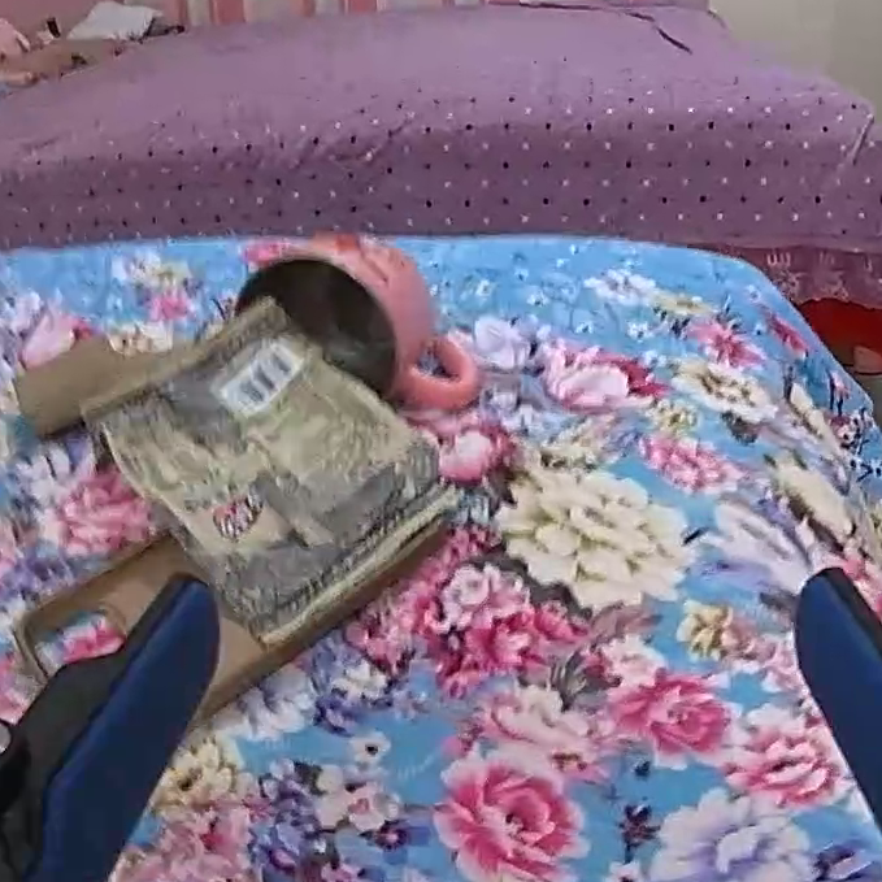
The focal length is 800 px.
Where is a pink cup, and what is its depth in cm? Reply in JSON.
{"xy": [352, 294], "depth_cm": 31.9}
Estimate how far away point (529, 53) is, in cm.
134.1
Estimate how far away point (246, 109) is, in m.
1.072
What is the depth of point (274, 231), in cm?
105.0
